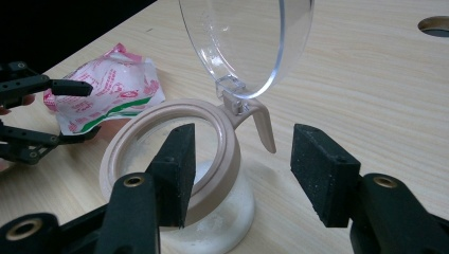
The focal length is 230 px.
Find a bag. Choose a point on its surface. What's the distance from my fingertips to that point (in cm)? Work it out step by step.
Where the fingertips would meet: pixel (242, 140), depth ≈ 11.2 cm
Bag: pixel (110, 86), depth ≈ 27.9 cm
Forward = object depth − fingertip depth = 27.9 − 11.2 = 16.7 cm
Right of the fingertips ≈ -14.7 cm
Down from the fingertips ≈ -5.6 cm
Distance = √(forward² + right² + down²) = √(16.7² + (-14.7)² + (-5.6)²) = 22.9 cm
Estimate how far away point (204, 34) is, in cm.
13.4
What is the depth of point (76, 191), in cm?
24.1
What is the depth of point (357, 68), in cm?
26.4
